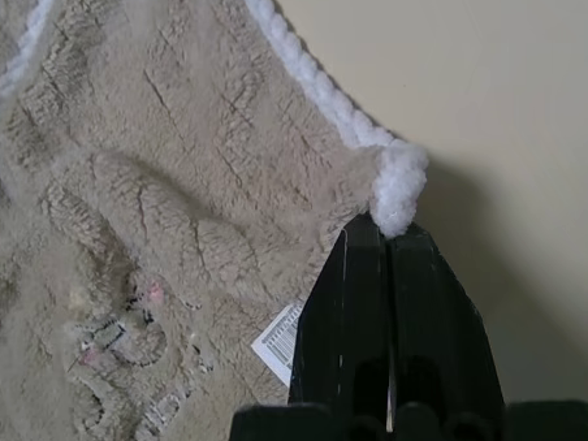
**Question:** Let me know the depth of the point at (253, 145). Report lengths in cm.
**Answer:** Around 17.1 centimetres

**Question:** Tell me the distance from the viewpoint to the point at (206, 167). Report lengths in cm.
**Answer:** Around 17.8 centimetres

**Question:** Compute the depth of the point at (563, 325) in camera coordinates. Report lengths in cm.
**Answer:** Around 14.6 centimetres

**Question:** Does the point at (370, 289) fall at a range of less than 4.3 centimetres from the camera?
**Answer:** No

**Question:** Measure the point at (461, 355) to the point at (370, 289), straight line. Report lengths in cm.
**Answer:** Around 2.2 centimetres

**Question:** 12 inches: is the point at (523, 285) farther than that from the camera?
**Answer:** No

